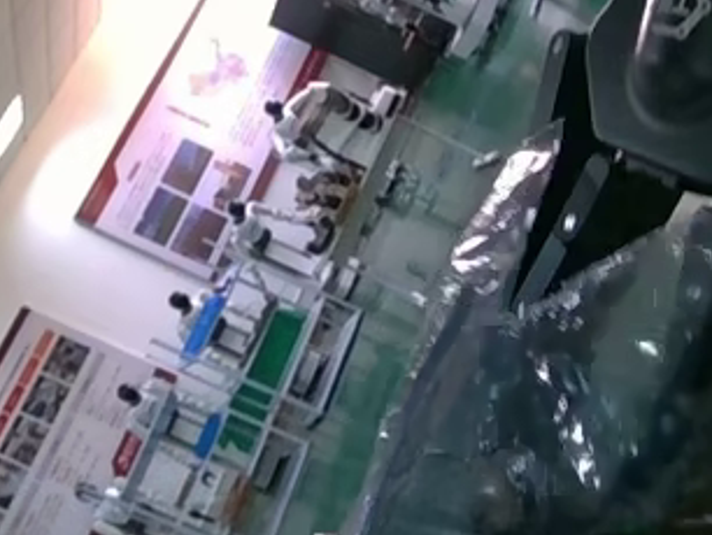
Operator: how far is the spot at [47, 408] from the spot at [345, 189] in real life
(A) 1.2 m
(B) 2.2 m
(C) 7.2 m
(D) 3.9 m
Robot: D
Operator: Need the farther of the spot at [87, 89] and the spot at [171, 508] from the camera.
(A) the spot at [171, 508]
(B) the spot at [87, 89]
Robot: B
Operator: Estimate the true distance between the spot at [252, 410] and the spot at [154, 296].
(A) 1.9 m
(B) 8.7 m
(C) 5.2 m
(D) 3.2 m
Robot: A
